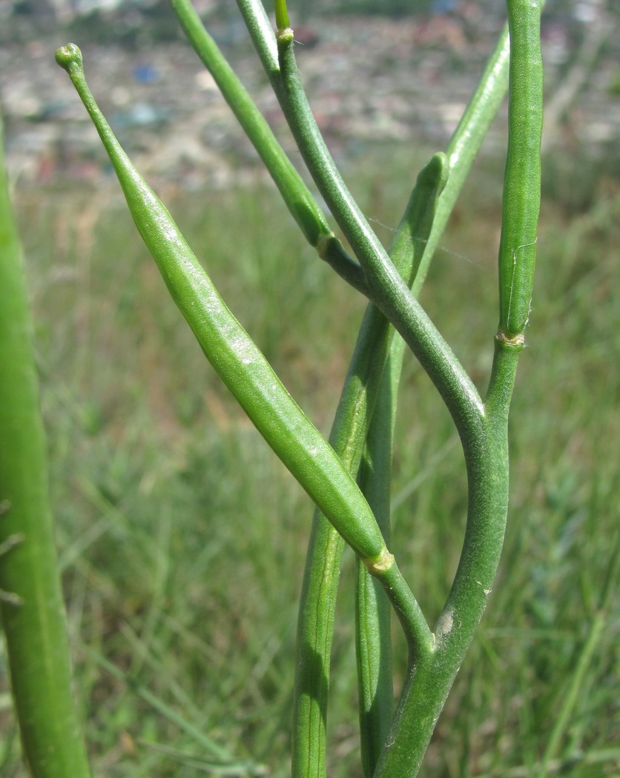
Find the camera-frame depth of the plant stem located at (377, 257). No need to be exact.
The distance from the camera to the plant stem located at (377, 257) is 8 cm.
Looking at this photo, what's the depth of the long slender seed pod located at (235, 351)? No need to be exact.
The distance from the camera to the long slender seed pod located at (235, 351) is 7 cm.
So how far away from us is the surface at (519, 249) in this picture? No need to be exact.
The camera sees the surface at (519, 249) at a depth of 8 cm.
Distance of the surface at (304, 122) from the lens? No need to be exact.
The surface at (304, 122) appears at a camera distance of 8 cm.
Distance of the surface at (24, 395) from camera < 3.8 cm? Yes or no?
no
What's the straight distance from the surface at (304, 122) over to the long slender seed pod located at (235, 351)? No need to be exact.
A straight line from the surface at (304, 122) to the long slender seed pod located at (235, 351) would be 2 cm long.
